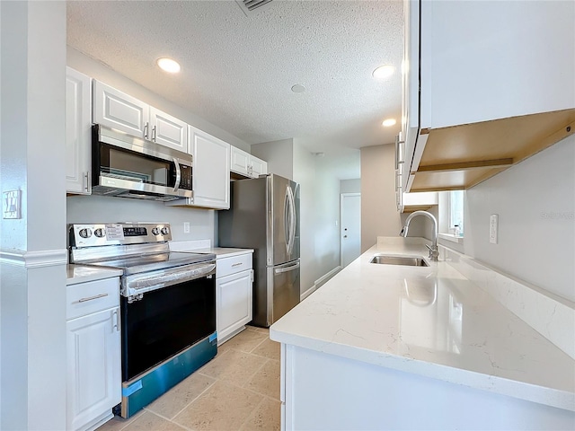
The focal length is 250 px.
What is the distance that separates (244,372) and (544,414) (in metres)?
1.83

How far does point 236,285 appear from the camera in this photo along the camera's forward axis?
8.12ft

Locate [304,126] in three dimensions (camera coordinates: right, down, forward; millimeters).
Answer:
(201, -1078, 2998)

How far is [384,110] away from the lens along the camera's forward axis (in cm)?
258

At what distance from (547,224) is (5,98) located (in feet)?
6.87

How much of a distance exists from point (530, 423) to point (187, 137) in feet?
8.14

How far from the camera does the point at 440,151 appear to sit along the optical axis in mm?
776

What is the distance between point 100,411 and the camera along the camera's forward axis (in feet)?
4.32

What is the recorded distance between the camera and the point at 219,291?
225 cm

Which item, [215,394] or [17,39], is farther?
[215,394]

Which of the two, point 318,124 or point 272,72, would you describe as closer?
point 272,72

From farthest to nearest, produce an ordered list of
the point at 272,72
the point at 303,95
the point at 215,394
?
the point at 303,95
the point at 272,72
the point at 215,394

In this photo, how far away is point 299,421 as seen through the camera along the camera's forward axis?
0.68 metres

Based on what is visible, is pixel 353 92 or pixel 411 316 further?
pixel 353 92

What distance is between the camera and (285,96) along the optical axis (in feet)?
7.57

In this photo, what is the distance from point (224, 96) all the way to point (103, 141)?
3.68ft

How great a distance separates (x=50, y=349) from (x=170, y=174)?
1.32m

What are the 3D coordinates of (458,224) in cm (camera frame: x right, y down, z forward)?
(137, 8, 198)

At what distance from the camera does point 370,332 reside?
0.66 meters

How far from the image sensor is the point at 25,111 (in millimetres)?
1021

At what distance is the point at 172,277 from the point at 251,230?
120cm

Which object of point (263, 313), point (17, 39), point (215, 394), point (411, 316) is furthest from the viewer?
point (263, 313)

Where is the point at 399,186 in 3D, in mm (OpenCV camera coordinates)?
(1046, -273, 2324)
